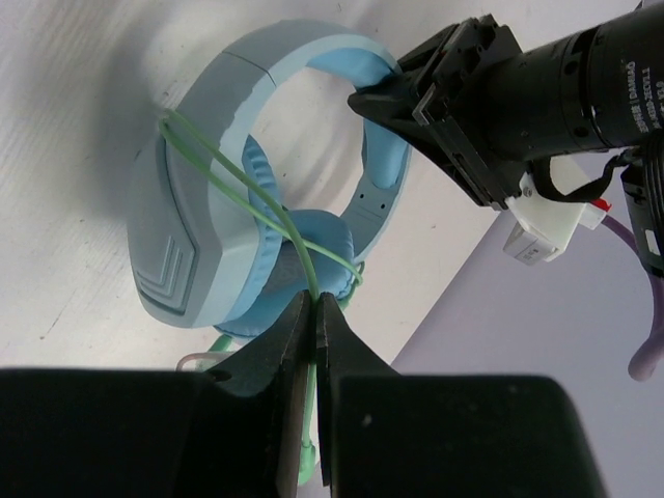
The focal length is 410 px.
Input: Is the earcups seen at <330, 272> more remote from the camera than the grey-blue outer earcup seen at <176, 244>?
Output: Yep.
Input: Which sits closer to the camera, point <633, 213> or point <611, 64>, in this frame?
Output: Point <611, 64> is closest.
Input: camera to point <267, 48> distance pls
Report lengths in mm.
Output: I'd estimate 183 millimetres.
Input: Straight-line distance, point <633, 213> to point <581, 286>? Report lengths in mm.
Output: ~474 millimetres
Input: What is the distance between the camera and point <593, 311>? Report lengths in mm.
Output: I'd say 583 millimetres.
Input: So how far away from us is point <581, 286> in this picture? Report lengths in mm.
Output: It's about 601 millimetres away.
